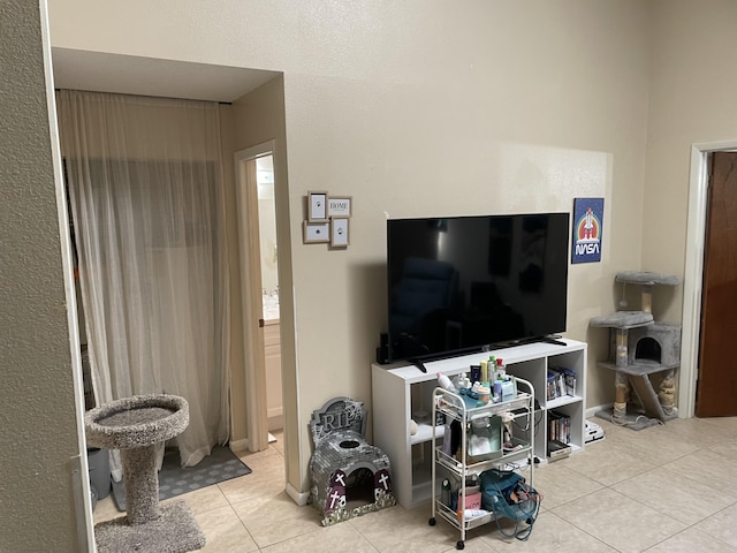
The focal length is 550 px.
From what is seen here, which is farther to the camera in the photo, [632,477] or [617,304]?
[617,304]

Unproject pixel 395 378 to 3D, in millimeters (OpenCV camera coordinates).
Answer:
(148, 559, 3006)

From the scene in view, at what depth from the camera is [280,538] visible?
277 cm

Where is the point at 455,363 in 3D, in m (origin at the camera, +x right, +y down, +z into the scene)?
(0.51, 0.51, 3.22)

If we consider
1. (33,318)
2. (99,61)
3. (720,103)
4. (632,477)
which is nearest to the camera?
(33,318)

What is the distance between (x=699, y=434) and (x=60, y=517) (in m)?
4.21

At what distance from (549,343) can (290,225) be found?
192cm

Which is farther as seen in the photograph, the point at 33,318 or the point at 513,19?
the point at 513,19

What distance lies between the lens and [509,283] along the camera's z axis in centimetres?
342

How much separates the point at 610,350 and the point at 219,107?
3.48 metres

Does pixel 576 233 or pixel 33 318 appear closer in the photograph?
pixel 33 318

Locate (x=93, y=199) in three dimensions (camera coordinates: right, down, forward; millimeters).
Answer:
(-1607, -448, 3207)

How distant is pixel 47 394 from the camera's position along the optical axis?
883 mm

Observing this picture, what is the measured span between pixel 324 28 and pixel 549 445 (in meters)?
2.91

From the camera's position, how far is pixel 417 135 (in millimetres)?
3289

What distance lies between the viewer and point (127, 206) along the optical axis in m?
3.31

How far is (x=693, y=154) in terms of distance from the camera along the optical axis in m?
4.06

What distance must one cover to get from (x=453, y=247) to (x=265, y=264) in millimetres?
1921

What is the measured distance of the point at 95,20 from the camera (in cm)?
241

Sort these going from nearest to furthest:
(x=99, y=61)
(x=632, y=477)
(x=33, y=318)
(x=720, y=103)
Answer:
(x=33, y=318) → (x=99, y=61) → (x=632, y=477) → (x=720, y=103)

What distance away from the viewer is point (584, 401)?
3.69m

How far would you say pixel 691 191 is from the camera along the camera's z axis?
4.09 metres

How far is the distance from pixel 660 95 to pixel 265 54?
10.4 ft
